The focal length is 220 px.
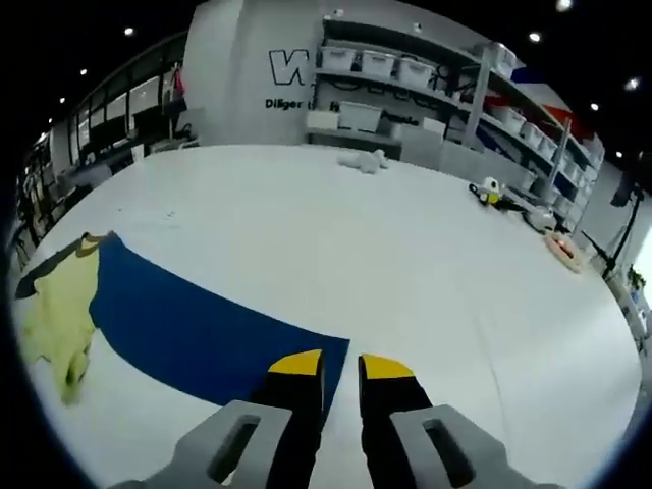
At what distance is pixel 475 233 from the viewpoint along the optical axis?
40.3cm

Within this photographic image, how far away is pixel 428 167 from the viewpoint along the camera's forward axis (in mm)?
1588

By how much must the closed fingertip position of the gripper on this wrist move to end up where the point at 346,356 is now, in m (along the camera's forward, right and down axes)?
(0.050, -0.003, 0.034)

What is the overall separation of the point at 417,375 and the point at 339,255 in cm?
17.5

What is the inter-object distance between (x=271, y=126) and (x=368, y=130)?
1.106 m

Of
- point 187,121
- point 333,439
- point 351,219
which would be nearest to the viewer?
point 333,439

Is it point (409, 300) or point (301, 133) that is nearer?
point (409, 300)

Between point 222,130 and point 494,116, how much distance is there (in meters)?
3.036

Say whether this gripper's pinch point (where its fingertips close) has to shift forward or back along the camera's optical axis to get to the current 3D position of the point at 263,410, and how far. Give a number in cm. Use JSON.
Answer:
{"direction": "back", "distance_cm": 7.3}

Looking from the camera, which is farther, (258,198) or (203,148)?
(203,148)

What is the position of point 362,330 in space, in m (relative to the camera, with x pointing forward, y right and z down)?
(0.200, 0.024, 0.073)

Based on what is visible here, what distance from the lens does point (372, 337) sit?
0.639ft

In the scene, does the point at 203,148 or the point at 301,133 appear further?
the point at 301,133

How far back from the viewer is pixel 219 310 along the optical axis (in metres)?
0.191

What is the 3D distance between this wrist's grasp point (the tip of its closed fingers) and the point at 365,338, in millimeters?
71

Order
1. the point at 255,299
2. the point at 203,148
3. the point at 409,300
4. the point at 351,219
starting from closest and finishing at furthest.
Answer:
the point at 255,299 < the point at 409,300 < the point at 351,219 < the point at 203,148

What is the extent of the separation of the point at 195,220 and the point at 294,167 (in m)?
0.325

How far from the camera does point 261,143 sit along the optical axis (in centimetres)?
216.0

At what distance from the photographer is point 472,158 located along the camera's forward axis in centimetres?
82.4

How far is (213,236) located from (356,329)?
235 mm

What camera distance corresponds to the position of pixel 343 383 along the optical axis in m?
0.156

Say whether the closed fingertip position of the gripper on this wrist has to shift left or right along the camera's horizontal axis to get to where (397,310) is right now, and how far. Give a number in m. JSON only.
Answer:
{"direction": "right", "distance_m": 0.054}

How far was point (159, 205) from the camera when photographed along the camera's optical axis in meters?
0.329

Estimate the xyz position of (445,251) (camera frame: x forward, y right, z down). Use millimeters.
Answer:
(328, 179, -7)

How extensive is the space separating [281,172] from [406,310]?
0.446m

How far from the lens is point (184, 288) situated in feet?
0.654

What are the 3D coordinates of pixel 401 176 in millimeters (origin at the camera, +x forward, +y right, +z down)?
(619, 198, -243)
